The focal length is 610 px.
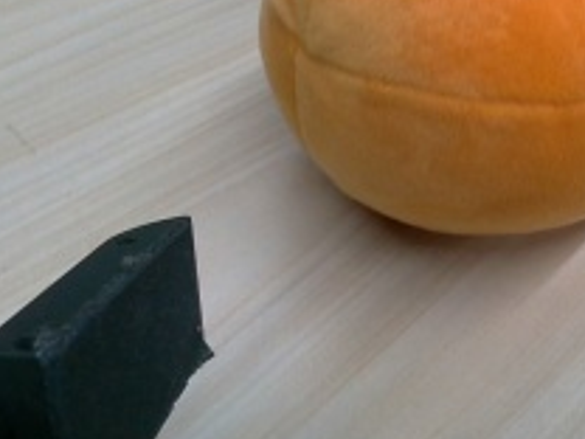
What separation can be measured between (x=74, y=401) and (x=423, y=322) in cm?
11.7

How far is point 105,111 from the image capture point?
232 mm

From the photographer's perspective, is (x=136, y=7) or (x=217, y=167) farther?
(x=136, y=7)

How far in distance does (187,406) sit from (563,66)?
120mm

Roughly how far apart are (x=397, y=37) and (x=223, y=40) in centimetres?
15.2

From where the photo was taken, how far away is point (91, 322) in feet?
0.24

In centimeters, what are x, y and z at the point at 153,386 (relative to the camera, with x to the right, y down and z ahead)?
(-1.8, 2.2, 8.4)

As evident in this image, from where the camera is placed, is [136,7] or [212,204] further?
[136,7]

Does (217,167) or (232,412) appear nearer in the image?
(232,412)

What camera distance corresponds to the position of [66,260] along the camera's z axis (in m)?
0.19

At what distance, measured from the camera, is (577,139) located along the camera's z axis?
0.12 meters

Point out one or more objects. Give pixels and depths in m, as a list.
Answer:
- plush toy (513, 49): 0.112 m

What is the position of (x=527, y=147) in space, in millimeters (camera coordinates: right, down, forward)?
(48, -15, 120)

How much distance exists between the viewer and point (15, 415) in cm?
6.8

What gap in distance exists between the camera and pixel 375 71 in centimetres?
12.2

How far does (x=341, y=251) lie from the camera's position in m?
0.19

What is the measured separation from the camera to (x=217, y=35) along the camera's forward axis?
259 mm

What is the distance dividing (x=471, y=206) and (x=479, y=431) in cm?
5.9
